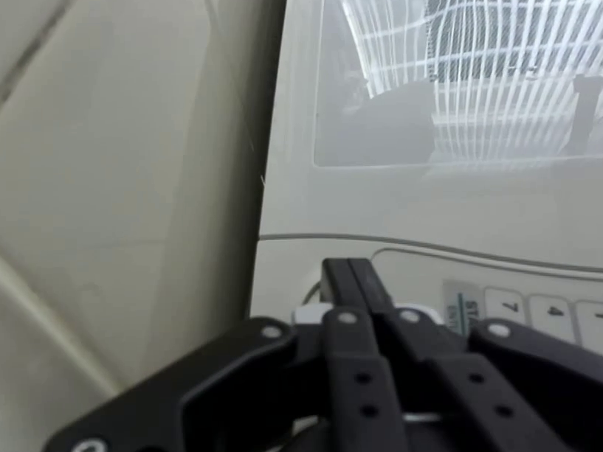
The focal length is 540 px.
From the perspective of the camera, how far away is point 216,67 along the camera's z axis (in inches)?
8.67

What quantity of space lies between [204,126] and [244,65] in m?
0.072

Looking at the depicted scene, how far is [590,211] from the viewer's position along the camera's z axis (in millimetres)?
185

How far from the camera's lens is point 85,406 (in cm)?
11.6

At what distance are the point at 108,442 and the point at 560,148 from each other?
182 mm

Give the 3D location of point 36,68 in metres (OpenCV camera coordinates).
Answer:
(-0.054, -0.032, 0.106)

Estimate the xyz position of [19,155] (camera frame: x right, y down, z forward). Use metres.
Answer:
(-0.054, -0.014, 0.100)

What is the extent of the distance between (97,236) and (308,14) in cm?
19.5

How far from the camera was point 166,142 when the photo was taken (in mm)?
168

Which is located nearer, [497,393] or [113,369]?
[497,393]

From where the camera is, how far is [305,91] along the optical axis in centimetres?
24.5

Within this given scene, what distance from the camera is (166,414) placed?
0.090 m

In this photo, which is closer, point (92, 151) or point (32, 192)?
point (32, 192)

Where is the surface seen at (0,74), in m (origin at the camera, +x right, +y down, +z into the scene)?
(-0.056, -0.028, 0.095)

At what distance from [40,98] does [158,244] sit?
0.062m

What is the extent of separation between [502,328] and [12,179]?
107mm

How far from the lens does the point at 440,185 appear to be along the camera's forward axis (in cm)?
20.3

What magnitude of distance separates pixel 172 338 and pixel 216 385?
6.9cm

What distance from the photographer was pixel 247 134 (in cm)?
25.9

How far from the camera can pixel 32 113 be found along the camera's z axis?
10.4cm

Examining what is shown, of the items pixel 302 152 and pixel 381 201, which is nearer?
pixel 381 201

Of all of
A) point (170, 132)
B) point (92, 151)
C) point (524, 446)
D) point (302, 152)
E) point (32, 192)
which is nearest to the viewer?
point (524, 446)

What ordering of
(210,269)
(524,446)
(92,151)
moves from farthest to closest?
1. (210,269)
2. (92,151)
3. (524,446)
